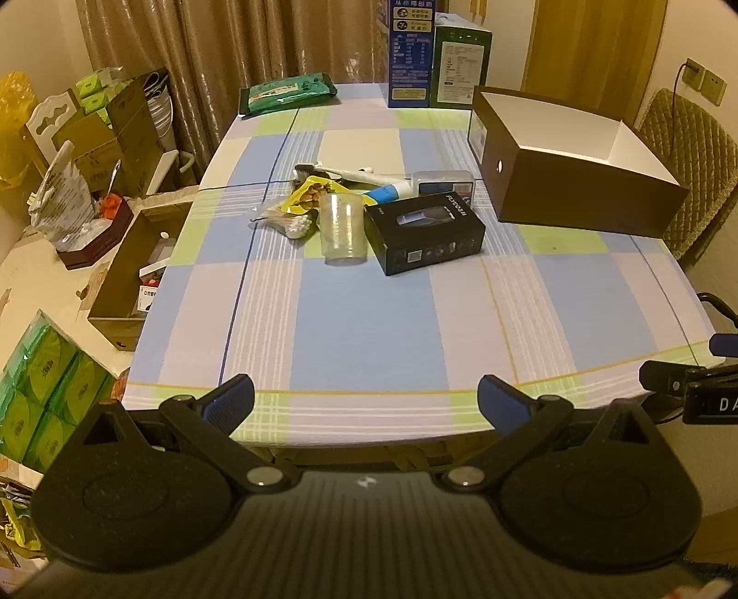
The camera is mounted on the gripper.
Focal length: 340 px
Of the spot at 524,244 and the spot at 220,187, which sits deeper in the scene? spot at 220,187
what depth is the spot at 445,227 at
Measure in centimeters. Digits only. 37.4
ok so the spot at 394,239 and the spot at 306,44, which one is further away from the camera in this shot spot at 306,44
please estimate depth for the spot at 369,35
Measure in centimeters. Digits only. 125.4
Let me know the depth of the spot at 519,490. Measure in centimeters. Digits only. 5.2
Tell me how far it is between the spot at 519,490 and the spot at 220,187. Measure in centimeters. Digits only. 57.0
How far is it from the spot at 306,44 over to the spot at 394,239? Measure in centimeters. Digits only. 143.3
